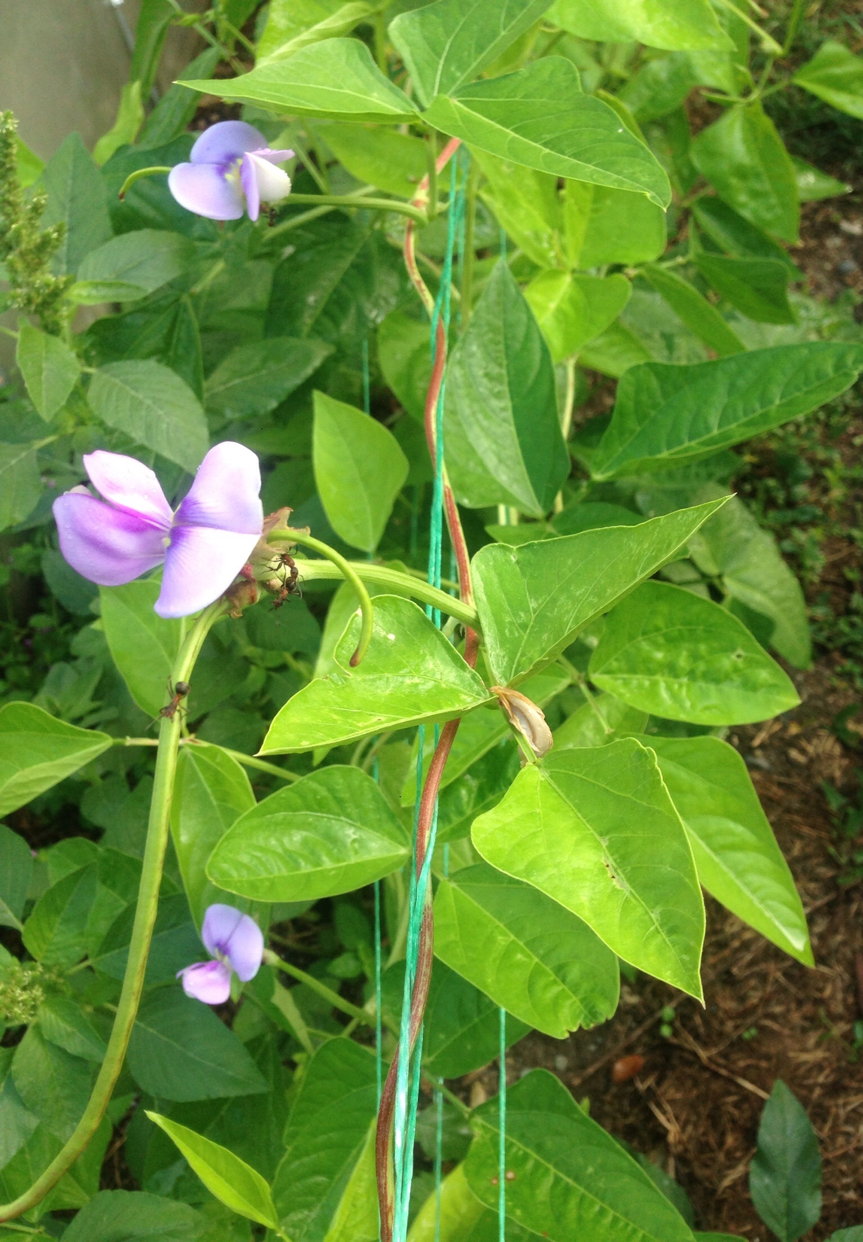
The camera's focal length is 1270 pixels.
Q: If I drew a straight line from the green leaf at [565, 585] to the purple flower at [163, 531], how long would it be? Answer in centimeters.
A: About 7.6 cm.
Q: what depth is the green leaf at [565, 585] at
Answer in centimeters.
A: About 23.8 cm.
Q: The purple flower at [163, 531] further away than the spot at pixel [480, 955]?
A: No.
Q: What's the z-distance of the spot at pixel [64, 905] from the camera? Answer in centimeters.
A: About 31.1 cm.
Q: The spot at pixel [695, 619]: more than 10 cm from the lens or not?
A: Yes.
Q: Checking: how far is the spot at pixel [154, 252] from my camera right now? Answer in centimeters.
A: About 32.8 cm.
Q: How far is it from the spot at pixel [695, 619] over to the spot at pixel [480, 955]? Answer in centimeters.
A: About 9.2 cm.
